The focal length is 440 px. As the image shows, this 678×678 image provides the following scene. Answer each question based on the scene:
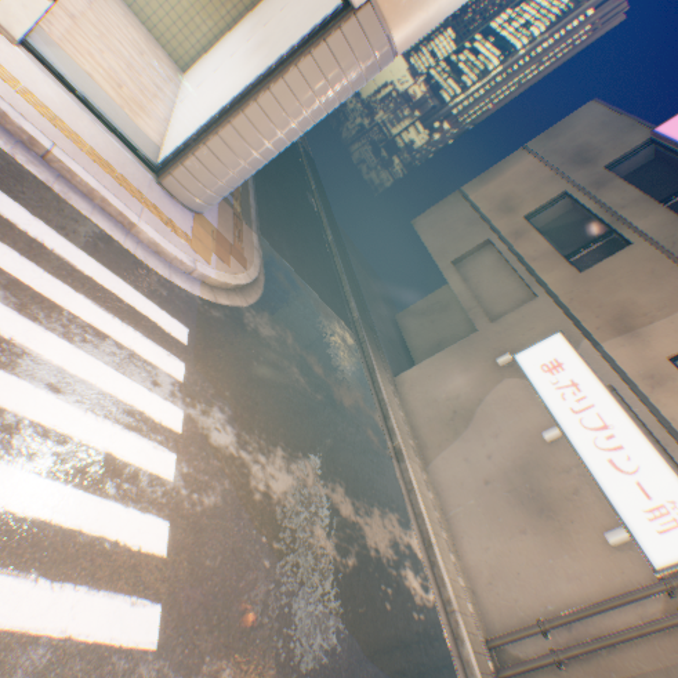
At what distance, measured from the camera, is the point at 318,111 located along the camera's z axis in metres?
7.61

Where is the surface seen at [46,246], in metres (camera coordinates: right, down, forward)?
(-3.35, -1.05, 4.95)

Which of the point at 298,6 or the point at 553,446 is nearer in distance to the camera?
the point at 298,6

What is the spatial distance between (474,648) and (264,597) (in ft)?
20.6

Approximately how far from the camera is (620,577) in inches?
369

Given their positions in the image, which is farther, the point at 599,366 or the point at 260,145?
the point at 599,366

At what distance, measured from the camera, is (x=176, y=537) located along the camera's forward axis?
14.4 feet

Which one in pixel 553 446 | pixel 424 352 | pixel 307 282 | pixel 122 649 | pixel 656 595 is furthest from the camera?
pixel 424 352

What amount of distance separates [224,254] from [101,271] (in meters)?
3.26

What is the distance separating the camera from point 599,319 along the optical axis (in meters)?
12.8

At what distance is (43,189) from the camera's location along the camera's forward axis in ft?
17.8

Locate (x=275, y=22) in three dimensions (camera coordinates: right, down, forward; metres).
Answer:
(-1.40, -6.85, 9.57)

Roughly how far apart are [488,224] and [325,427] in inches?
479

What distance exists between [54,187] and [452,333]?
18109mm

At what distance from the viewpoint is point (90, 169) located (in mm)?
6161

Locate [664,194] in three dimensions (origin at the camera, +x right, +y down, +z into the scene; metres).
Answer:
(10.65, -4.74, 14.80)

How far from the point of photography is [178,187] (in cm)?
784

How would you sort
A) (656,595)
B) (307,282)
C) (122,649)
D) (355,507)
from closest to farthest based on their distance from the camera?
(122,649) < (355,507) < (656,595) < (307,282)

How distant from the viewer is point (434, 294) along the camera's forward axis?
23295mm

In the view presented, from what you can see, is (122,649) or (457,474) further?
(457,474)

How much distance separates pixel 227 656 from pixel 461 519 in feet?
29.2

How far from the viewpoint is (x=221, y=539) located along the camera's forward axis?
4.92m

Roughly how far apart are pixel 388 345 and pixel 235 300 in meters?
10.6
